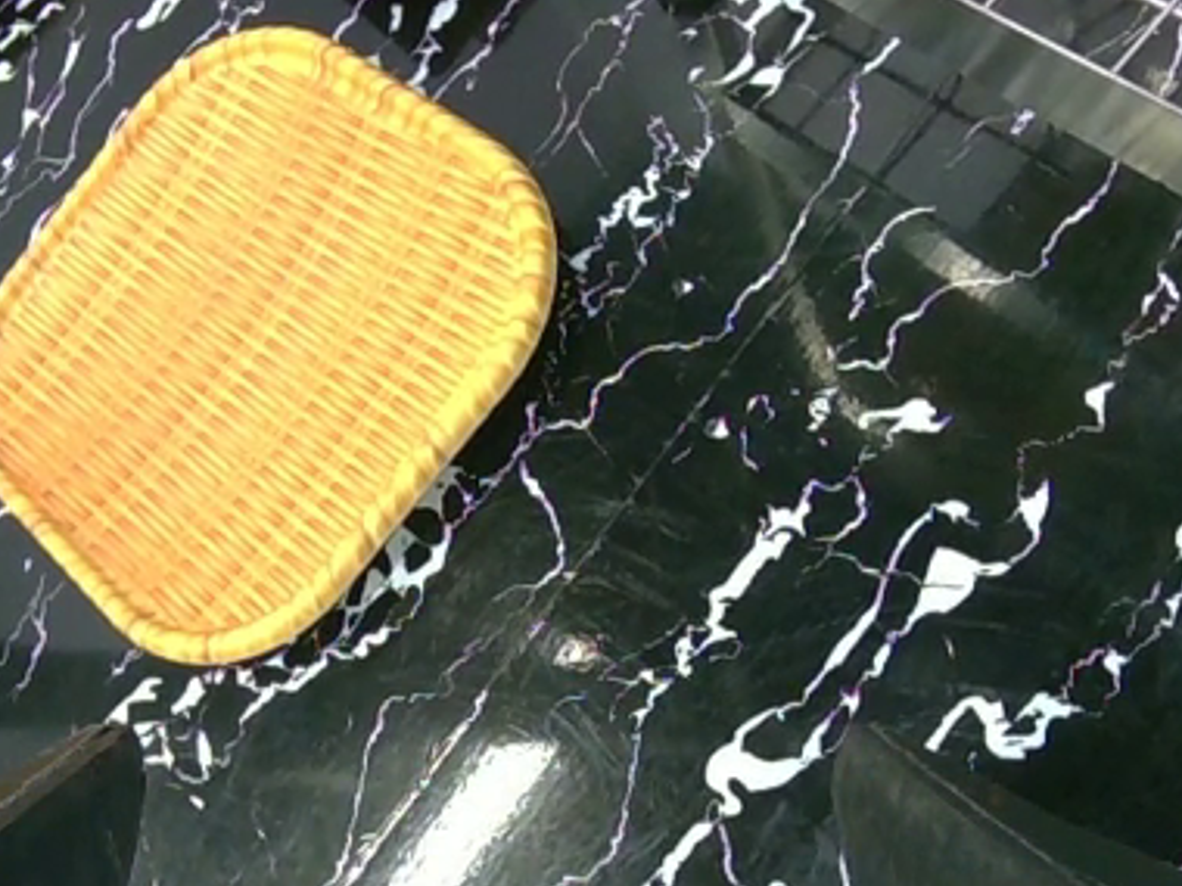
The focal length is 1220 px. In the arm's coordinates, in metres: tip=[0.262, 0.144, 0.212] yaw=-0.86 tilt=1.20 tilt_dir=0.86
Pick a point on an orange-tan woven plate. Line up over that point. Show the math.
Orange-tan woven plate: at (284, 293)
Spot straight below the gripper: (765, 868)
Error right in the picture ≈ -0.149 m
Error up in the picture ≈ 0.202 m
Picture right, in the arm's axes = (cos(yaw), sin(yaw)) = (cos(-0.86), sin(-0.86)) = (0.652, -0.758)
Picture up, in the arm's axes = (-sin(yaw), cos(yaw)) = (0.758, 0.652)
Move = error right * picture right + error up * picture up = -0.149 * (0.652, -0.758) + 0.202 * (0.758, 0.652) = (0.056, 0.245) m
Goal = tip + move = (0.262, 0.144) + (0.056, 0.245) = (0.318, 0.389) m
Length of the move = sqrt(0.056^2 + 0.245^2) = 0.251 m
Lined up to begin with (within 0.02 m)? 0.251 >= 0.02, so no
